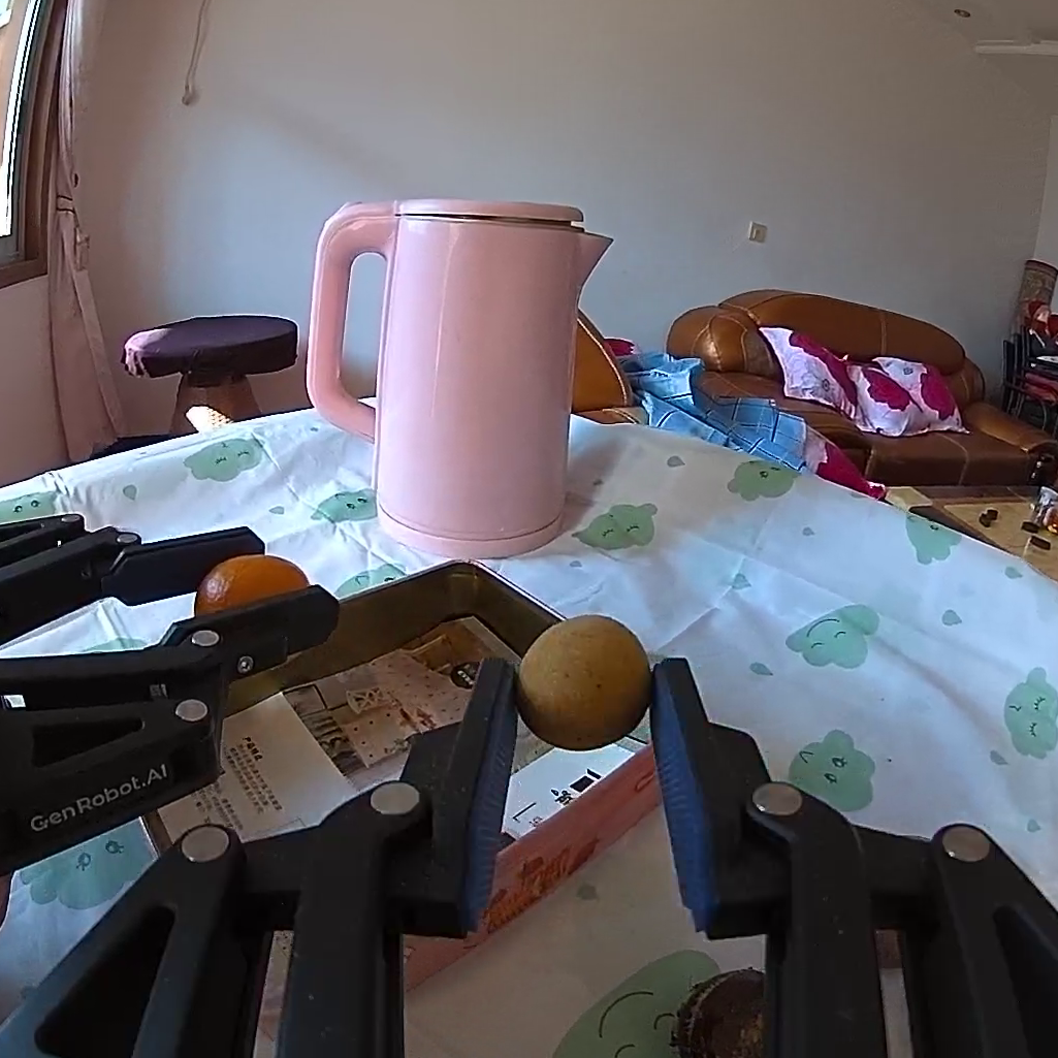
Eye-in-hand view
To crop the pink kettle out of this picture while leaving the orange located at <247, 578> in, which edge, right or left, should the crop come from? right
From the camera's viewpoint, would 'go left of the dull yellow-brown round fruit located at <584, 676>' be a good hint for finding the orange located at <247, 578>? yes
Suppose a person claims the orange located at <247, 578> is farther from the lens than the pink kettle. Is that person right or wrong? wrong
Starting a slow downward pan at the top of the picture, which would a viewer see before the other: the dull yellow-brown round fruit located at <584, 676> or the pink kettle? the pink kettle
